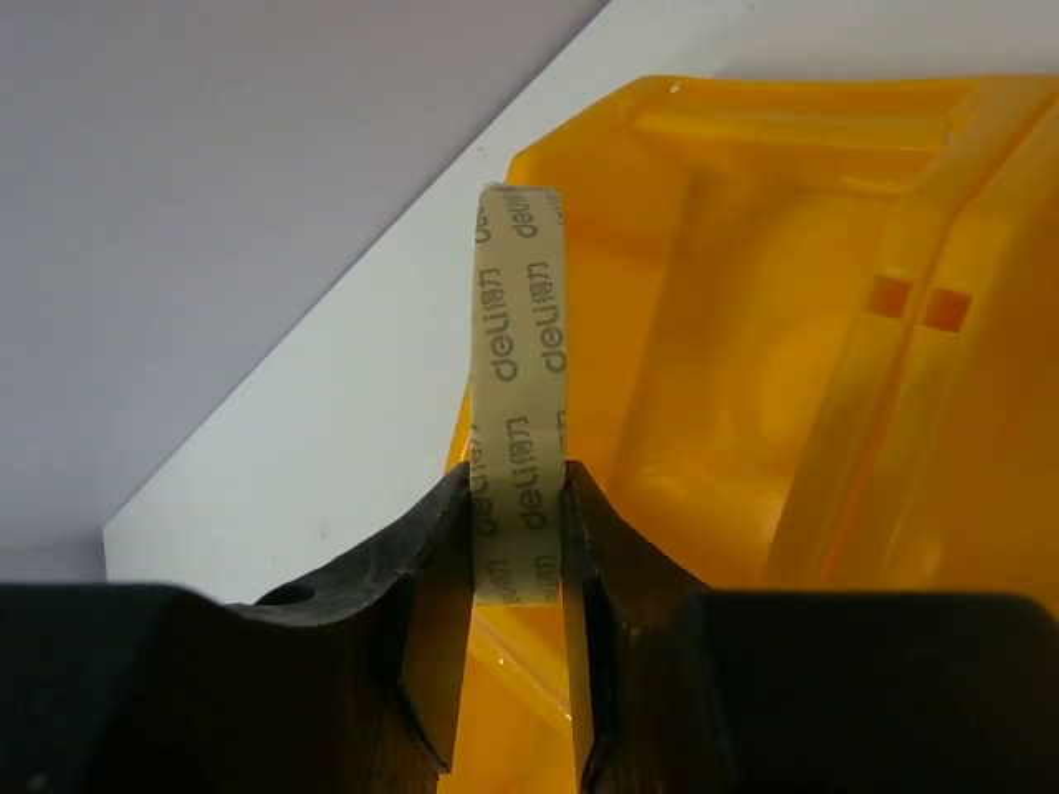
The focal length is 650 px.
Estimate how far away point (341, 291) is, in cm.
42.0
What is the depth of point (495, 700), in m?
0.257
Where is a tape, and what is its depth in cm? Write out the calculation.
Position in the image: (517, 454)
Edges: (517, 187), (517, 604)
Size in the image = 604 - 187 = 417 px
True size ≈ 8.4 cm
Depth = focal length × true size / size in the image = 650 × 8.4 / 417 = 13.1 cm
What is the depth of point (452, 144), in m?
0.332
